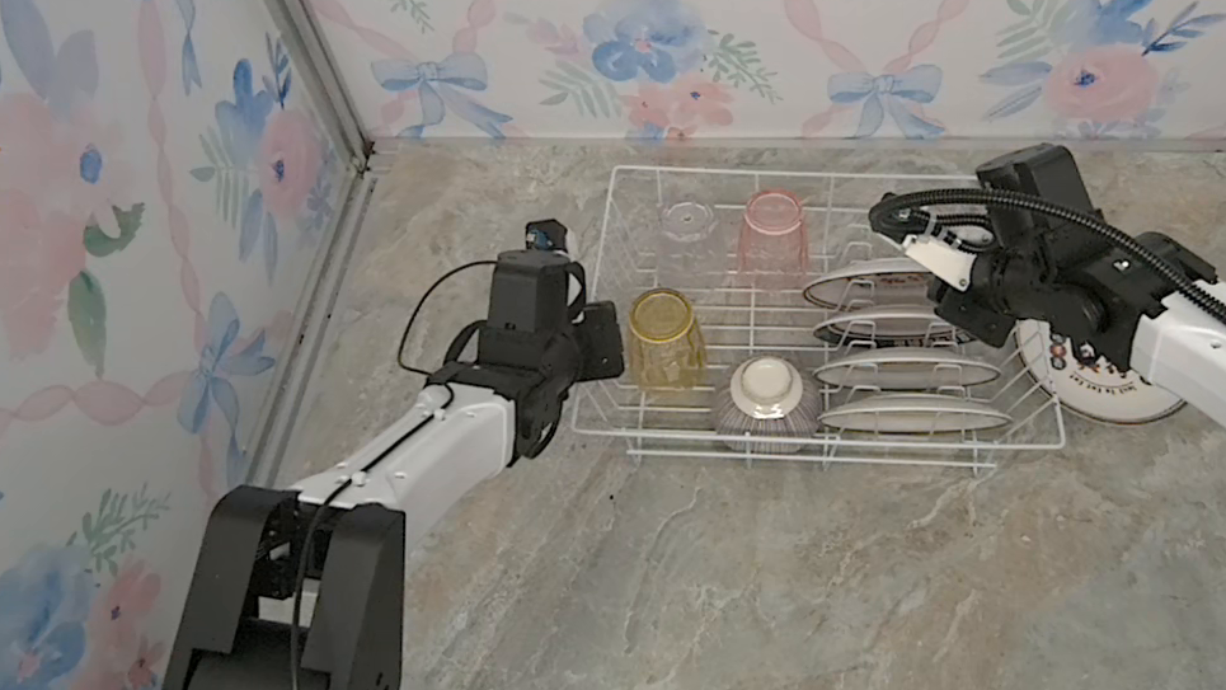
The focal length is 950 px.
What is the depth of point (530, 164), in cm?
121.5
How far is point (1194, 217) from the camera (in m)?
1.16
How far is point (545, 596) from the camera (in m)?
0.87
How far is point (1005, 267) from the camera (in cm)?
71.7
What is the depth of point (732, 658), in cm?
83.9
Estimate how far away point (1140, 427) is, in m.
0.98
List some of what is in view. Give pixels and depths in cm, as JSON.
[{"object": "yellow glass cup", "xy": [670, 343], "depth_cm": 91.7}, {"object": "clear glass cup", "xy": [690, 217], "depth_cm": 101.8}, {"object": "pink glass cup", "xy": [778, 252], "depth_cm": 101.8}]
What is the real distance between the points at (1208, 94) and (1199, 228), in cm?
18.1
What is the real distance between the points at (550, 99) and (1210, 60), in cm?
82.4
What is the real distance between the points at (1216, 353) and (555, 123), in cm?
90.4
